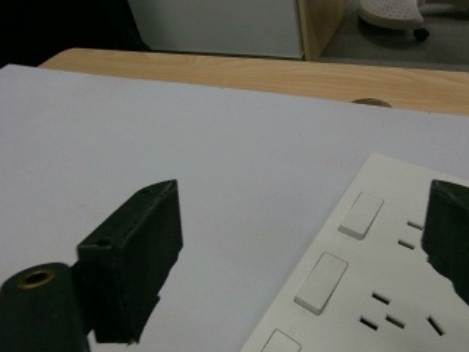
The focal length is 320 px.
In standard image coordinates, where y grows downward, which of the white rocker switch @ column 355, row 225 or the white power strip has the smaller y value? The white rocker switch.
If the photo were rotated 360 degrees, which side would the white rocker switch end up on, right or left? Right.
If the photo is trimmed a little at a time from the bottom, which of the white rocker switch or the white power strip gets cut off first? The white power strip.
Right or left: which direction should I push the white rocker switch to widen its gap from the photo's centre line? Right.
